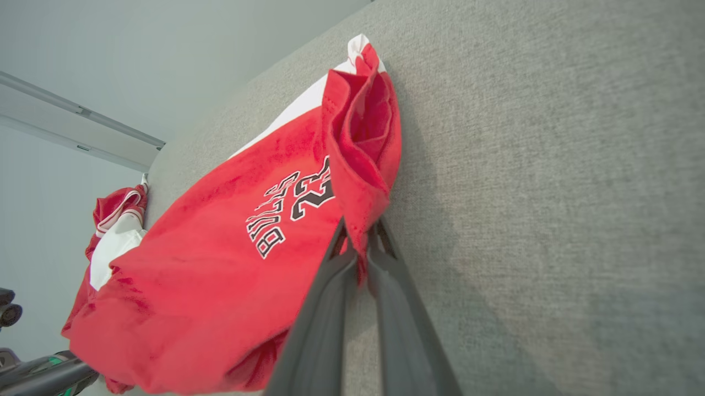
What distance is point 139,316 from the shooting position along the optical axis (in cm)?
16.1

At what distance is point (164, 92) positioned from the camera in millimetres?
762

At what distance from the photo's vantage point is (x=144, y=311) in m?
0.167

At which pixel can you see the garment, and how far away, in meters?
(220, 264), 0.155 meters

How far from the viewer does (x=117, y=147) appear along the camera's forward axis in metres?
0.896

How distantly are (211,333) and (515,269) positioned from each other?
0.137 metres

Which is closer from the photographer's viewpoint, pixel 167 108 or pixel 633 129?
pixel 633 129

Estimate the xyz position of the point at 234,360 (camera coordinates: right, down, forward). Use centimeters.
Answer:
(-5.1, 7.1, 11.5)

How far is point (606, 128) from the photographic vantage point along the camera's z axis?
92 mm

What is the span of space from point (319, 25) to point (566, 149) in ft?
1.901

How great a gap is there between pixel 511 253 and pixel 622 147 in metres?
0.050

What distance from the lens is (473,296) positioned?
0.100m

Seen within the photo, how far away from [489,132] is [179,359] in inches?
7.01

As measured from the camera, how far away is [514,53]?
0.401ft

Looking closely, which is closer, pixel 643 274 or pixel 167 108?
pixel 643 274

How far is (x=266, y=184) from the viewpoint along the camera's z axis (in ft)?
0.560

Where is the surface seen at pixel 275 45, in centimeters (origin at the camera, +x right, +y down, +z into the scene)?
(-17.3, -33.8, 60.1)
